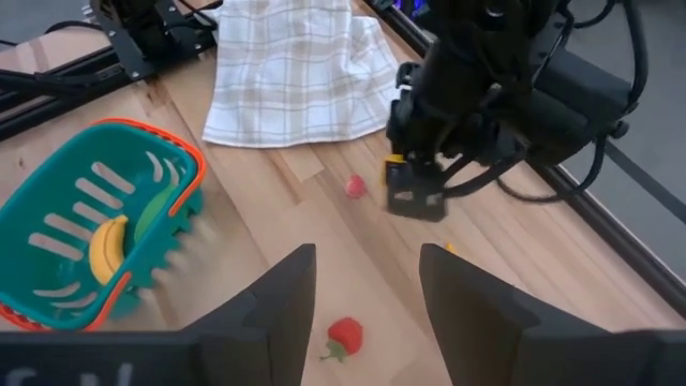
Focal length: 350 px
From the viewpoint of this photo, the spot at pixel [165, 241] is 401 millimeters away.
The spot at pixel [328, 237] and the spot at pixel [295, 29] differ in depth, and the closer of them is the spot at pixel [328, 237].
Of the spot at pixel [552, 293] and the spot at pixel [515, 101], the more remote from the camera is the spot at pixel [552, 293].
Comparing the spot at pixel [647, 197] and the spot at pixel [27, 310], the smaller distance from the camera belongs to the spot at pixel [27, 310].
